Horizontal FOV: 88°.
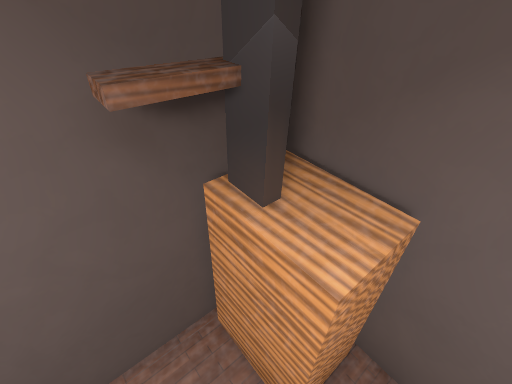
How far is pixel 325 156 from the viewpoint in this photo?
1111mm

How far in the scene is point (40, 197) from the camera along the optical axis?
691 mm

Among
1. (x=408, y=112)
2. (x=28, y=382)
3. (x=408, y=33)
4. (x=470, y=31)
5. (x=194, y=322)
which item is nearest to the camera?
(x=470, y=31)

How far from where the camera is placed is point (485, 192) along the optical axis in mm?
727

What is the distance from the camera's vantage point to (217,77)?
25.38 inches

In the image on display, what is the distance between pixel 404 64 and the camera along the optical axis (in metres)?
0.762

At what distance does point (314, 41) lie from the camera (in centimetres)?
95.4

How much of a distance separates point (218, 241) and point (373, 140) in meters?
0.680

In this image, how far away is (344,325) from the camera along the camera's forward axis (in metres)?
0.822

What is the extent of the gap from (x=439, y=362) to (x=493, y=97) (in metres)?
1.009

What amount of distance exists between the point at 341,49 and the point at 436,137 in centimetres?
41.6

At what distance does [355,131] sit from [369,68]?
0.210 meters

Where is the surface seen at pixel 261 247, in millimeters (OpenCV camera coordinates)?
(16, 164, 782)

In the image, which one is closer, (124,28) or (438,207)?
(124,28)

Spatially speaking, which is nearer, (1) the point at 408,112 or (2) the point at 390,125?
(1) the point at 408,112

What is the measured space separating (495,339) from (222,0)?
1.284m

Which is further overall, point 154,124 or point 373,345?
point 373,345

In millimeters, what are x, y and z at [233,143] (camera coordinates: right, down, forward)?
(-71, -153, 838)

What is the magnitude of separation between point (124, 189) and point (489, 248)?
1.108m

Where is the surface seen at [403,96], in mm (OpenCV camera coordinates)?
(443, -287, 796)

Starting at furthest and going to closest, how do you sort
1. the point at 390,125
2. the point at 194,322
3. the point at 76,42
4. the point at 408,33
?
the point at 194,322 > the point at 390,125 > the point at 408,33 > the point at 76,42

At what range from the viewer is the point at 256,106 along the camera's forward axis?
2.250 feet

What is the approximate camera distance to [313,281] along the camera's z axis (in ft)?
2.103
